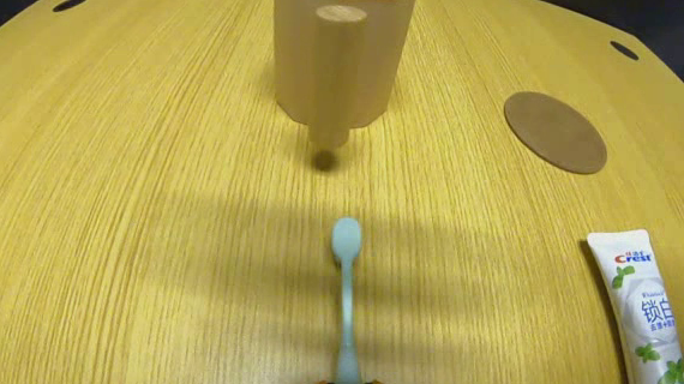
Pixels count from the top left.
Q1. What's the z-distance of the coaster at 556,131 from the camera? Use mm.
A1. 260 millimeters

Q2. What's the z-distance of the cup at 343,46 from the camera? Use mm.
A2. 141 millimeters

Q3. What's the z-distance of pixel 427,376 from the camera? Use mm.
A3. 143 millimeters

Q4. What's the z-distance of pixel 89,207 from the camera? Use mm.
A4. 184 millimeters

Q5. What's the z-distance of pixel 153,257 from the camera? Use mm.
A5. 169 millimeters

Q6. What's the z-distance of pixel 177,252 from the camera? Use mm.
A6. 172 millimeters

